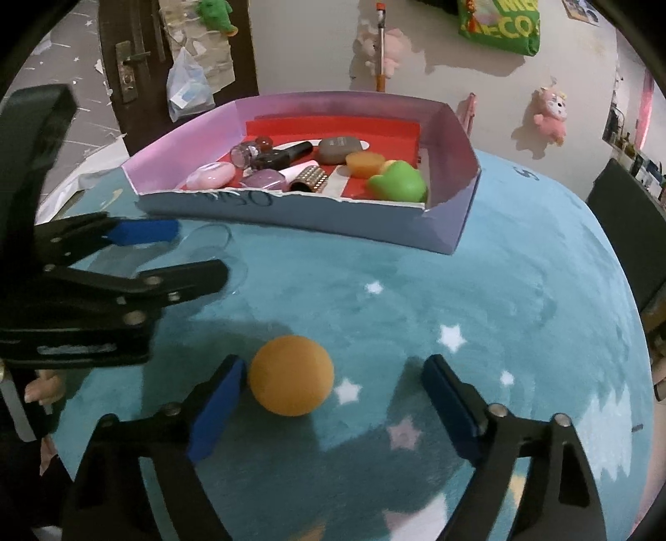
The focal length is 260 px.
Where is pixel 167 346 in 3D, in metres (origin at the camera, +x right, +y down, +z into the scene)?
(-0.104, 0.036, 0.131)

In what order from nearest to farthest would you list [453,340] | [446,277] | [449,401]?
[449,401] → [453,340] → [446,277]

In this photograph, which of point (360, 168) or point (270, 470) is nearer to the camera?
point (270, 470)

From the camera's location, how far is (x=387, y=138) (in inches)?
11.21

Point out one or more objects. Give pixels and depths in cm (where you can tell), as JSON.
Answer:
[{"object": "star-patterned teal cloth", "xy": [499, 291], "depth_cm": 14.4}, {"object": "orange ball", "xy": [292, 375], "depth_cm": 10.3}, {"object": "dark chair", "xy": [632, 217]}, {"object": "box", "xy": [292, 217], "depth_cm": 17.3}]

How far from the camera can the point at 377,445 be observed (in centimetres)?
9.8

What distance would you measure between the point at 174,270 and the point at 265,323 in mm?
59

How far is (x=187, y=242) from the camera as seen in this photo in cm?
18.9

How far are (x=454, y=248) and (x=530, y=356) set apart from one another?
89 mm

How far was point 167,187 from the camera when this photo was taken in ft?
0.793

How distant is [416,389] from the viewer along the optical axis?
113mm

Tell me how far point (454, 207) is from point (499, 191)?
157mm

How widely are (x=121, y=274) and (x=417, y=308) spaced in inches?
9.61

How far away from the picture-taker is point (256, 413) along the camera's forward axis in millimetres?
109

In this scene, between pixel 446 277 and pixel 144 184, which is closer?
pixel 446 277

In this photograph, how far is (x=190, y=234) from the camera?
0.195m

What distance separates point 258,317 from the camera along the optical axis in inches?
5.62

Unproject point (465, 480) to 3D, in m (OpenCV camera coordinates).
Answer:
(0.061, 0.089, 0.081)
